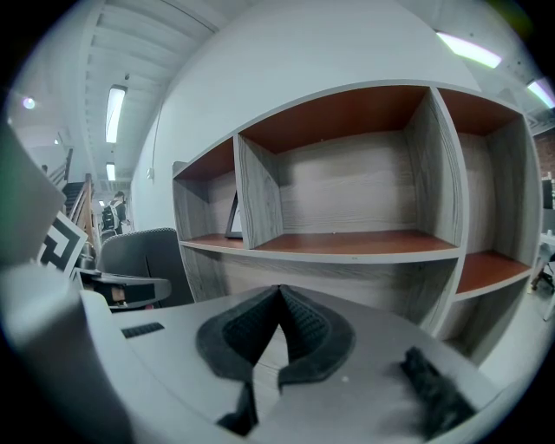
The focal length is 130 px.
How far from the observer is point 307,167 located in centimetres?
28.0

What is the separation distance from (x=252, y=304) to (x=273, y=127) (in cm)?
24.5

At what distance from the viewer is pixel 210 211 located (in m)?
0.46

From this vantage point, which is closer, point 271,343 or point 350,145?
point 350,145

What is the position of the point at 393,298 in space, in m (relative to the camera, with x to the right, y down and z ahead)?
(0.256, 0.174, 0.216)

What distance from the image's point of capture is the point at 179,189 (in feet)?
1.19

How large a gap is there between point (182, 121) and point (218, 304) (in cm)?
101.7

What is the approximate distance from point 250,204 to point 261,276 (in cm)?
25.5

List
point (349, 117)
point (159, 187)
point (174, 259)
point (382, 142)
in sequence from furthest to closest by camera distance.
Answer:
point (159, 187), point (174, 259), point (382, 142), point (349, 117)

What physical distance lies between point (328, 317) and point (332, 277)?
255mm

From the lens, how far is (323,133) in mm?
225

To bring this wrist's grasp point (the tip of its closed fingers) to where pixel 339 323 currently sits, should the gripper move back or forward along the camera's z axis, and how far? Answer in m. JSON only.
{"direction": "back", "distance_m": 0.054}

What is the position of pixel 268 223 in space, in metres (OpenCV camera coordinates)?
(-0.024, 0.003, 0.267)

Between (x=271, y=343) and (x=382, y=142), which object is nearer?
(x=382, y=142)

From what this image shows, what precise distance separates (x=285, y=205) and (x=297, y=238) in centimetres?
9.4

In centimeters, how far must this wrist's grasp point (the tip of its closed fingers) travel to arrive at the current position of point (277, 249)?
9.4

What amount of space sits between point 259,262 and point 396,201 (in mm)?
371

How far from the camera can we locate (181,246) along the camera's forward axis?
36.2 centimetres

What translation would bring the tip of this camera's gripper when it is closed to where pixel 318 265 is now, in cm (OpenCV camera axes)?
(9.8, 5.0, 18.8)

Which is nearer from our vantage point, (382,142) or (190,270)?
(382,142)

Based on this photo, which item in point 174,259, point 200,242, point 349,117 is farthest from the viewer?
point 174,259

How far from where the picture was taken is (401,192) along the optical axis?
0.20 meters

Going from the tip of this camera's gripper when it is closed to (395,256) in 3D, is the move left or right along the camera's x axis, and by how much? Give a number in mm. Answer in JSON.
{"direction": "right", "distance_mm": 136}

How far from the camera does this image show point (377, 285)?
233mm

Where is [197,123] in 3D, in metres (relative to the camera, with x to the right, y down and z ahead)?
(-0.410, -0.489, 0.494)

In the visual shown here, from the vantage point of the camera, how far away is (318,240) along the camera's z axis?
224mm

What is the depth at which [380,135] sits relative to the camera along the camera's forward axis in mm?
198
